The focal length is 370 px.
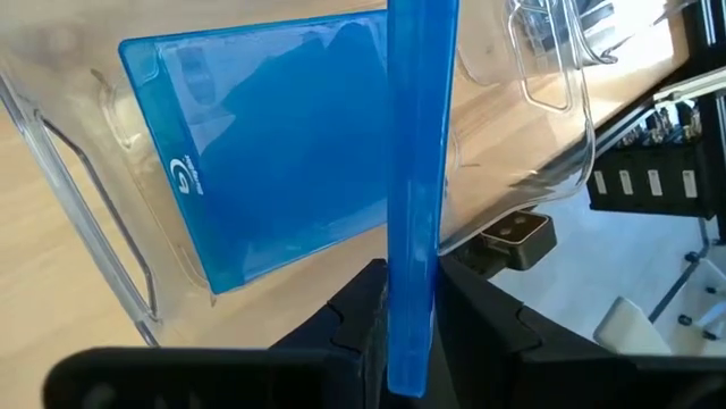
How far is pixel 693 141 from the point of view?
0.551 metres

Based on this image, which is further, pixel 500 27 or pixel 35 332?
pixel 500 27

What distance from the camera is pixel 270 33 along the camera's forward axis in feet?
0.704

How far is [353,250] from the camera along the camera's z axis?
0.292 metres

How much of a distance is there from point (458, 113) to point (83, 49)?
277 millimetres

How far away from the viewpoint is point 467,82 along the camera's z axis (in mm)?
341

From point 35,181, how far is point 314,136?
0.493 feet

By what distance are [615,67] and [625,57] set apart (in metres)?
0.026

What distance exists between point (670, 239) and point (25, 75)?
304.7cm

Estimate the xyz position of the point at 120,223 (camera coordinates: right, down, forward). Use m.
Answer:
(-0.142, 0.009, 0.211)

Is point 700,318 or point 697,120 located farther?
point 700,318

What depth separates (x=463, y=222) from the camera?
327 mm

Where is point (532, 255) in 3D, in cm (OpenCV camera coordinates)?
(13.0, 3.7, 28.7)

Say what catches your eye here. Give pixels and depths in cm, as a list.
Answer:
- thin translucent blue jewel case [419, 170]: 8.5 cm

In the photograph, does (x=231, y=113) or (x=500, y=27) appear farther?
(x=500, y=27)

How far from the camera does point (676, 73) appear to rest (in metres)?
0.525

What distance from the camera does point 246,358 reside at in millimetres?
35

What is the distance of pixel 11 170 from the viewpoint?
18.4 cm
